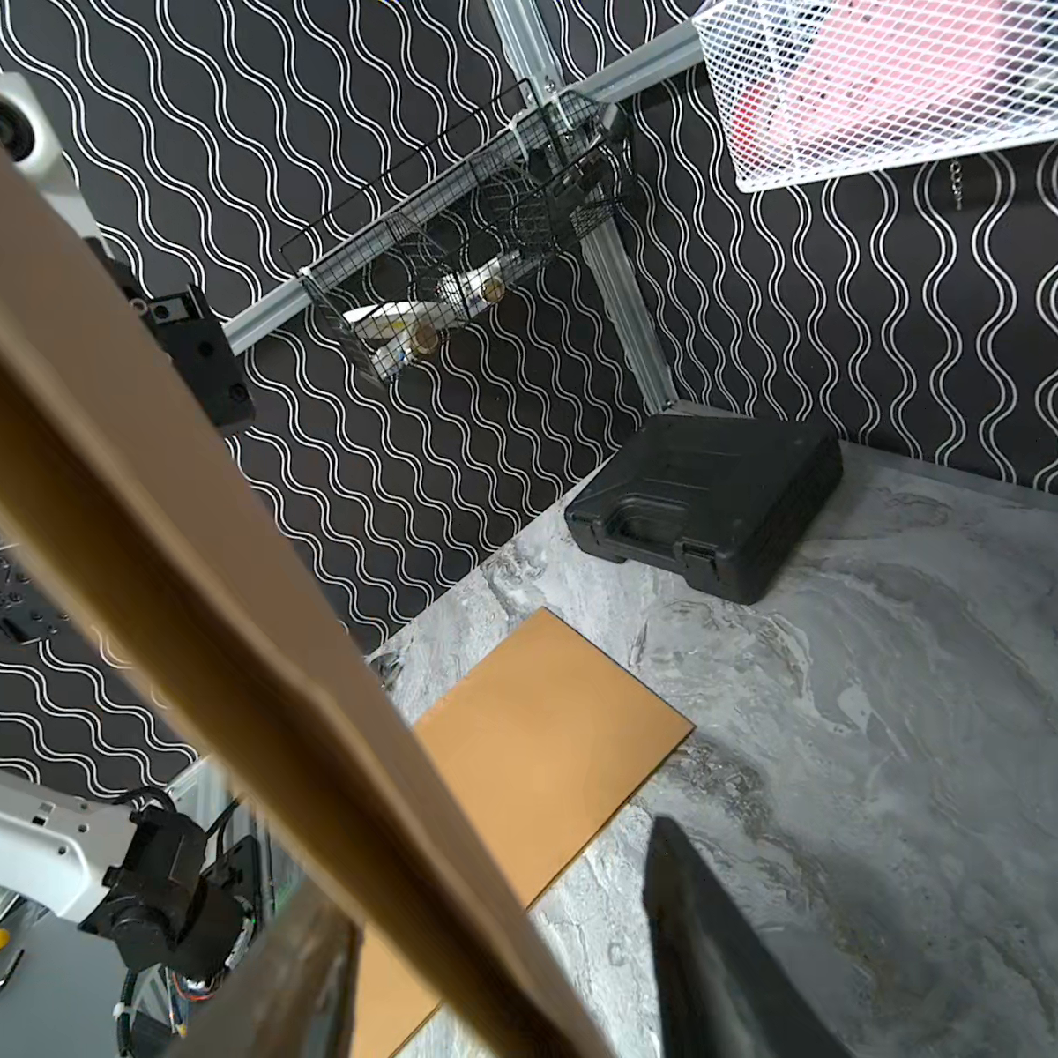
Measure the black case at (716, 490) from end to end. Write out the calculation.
Actual size: about 23.1 cm
Endpoints: (613, 456), (812, 522)
Size in pixels = sqrt((812 - 613)^2 + (522 - 456)^2) = 210 px
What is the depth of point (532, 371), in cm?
85.1
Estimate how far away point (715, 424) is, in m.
0.669
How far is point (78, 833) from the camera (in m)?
0.443
